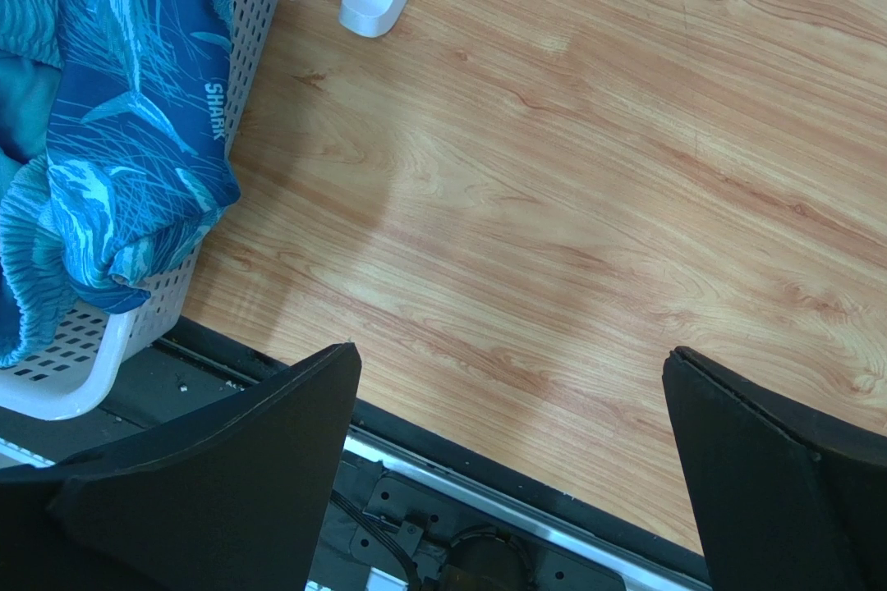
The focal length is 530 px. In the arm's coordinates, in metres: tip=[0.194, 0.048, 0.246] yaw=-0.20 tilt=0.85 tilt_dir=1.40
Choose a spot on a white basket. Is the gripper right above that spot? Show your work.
White basket: at (58, 382)
Where the gripper would land: (524, 306)
Gap right in the image ≈ -0.276 m
Gap up in the image ≈ -0.040 m
Image right, in the arm's axes = (cos(yaw), sin(yaw)) = (cos(-0.20), sin(-0.20)) = (0.980, -0.199)
Image up, in the arm's axes = (-sin(yaw), cos(yaw)) = (0.199, 0.980)
Move = gap right × image right + gap up × image up = -0.276 × (0.980, -0.199) + (-0.040) × (0.199, 0.980) = (-0.278, 0.016) m
Goal = tip + move = (0.194, 0.048) + (-0.278, 0.016) = (-0.084, 0.064) m
Length of the move = √((-0.278)² + 0.016²) = 0.278 m
Lined up (within 0.02 m)? 0.278 ≥ 0.02, so no
